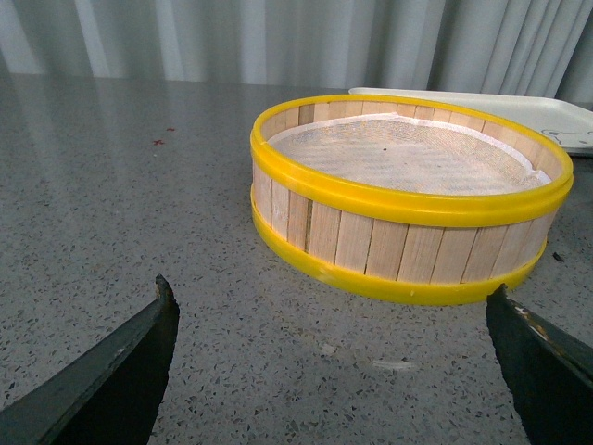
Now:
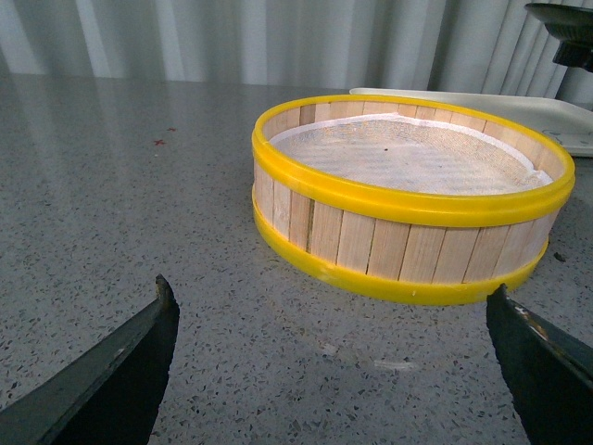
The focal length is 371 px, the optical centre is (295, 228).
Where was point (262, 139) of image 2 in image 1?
[261, 139]
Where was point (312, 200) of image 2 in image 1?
[310, 200]
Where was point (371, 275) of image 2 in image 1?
[369, 275]
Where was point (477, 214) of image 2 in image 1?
[475, 214]
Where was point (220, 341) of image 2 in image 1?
[219, 341]
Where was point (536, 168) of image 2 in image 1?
[534, 168]
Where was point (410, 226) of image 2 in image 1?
[408, 226]
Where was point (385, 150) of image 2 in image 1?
[384, 150]
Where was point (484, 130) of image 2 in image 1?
[482, 129]
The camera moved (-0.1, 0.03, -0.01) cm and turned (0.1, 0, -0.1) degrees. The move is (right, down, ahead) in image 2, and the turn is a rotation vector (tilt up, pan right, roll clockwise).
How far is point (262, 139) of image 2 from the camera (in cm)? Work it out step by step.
Same point in image 1: (261, 139)
Lens distortion: small
With the camera's turn undone = (261, 139) rotated by (-0.1, 0, 0.1) degrees = (261, 140)
Disparity in x = 261 - 262 = -1 px, too small to triangulate
Estimated depth ~ 23.4 cm
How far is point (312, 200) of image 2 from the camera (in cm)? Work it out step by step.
Same point in image 1: (310, 200)
Lens distortion: small
With the camera's turn undone = (310, 200) rotated by (-0.1, 0, 0.1) degrees = (310, 201)
Disparity in x = 310 - 312 = -2 px, too small to triangulate
Estimated depth ~ 19.8 cm
